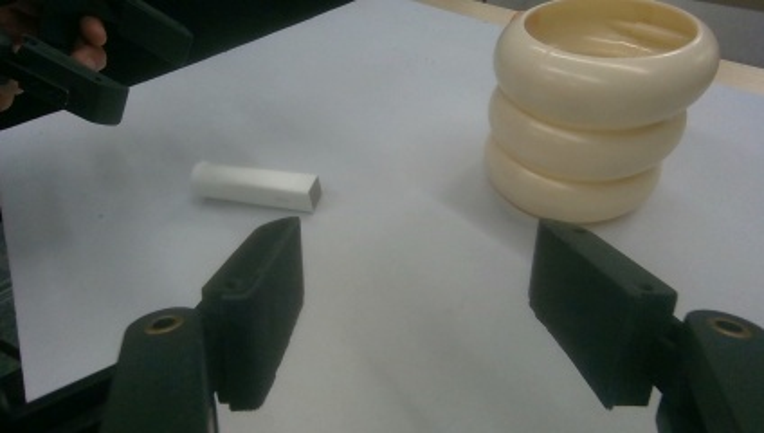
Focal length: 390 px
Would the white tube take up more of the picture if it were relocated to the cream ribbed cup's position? yes
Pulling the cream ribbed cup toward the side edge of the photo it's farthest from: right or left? left
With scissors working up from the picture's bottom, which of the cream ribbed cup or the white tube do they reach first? the white tube
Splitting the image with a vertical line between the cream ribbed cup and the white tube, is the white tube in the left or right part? left
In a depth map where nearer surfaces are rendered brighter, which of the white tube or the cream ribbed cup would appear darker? the white tube
